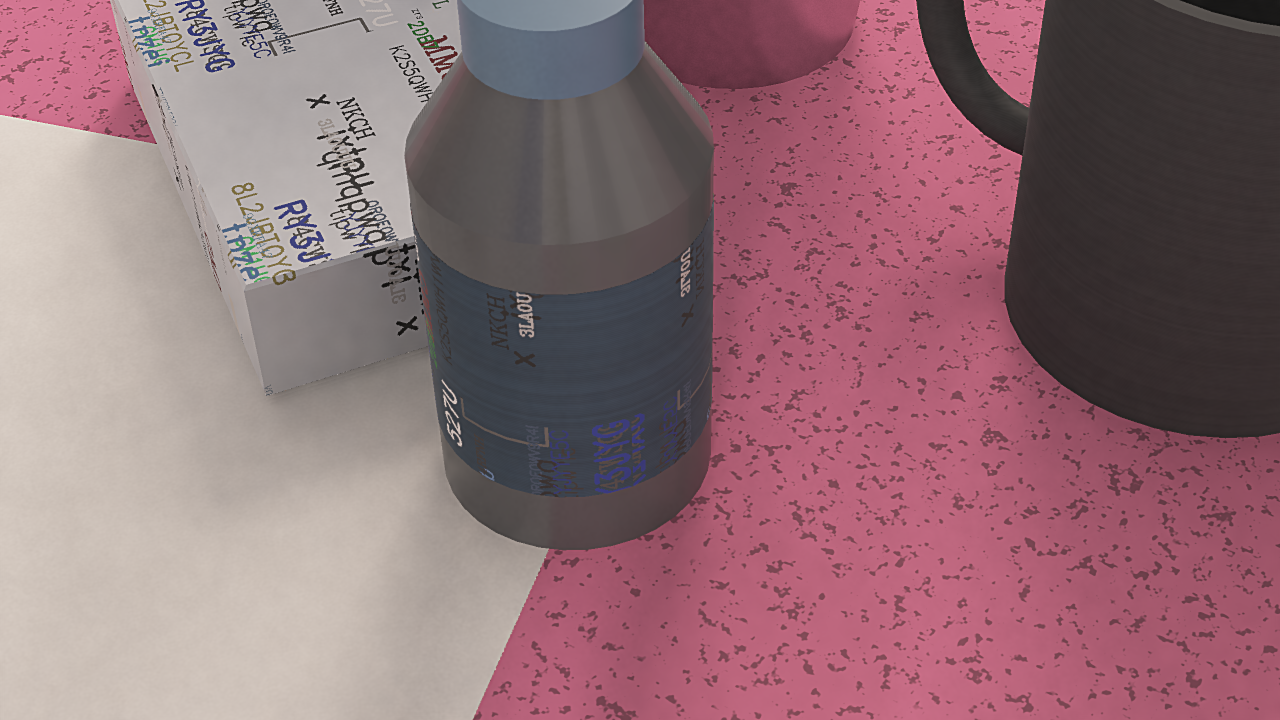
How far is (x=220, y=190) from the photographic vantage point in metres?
0.40

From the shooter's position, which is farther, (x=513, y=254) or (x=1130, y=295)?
(x=1130, y=295)

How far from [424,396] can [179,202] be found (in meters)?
0.09

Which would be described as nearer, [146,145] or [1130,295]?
[1130,295]

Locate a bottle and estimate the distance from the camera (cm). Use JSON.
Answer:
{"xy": [566, 272], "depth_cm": 32.1}

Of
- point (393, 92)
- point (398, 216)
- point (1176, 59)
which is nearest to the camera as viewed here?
point (1176, 59)

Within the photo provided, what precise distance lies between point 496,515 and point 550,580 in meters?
0.02

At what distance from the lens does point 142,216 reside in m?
0.44

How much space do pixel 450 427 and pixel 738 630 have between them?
6.5 cm

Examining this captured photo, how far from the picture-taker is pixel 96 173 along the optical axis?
0.45 metres

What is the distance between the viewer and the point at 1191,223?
354 mm

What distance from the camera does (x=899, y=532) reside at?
372 mm

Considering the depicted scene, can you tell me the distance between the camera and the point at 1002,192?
0.44m

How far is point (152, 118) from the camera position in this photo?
45.2 centimetres

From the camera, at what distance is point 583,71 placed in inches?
12.14

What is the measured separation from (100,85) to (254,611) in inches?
6.90

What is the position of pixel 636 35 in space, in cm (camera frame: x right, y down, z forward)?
(-0.1, -5.2, 31.3)

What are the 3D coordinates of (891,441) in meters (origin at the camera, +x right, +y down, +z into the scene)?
(0.050, 0.016, 0.389)
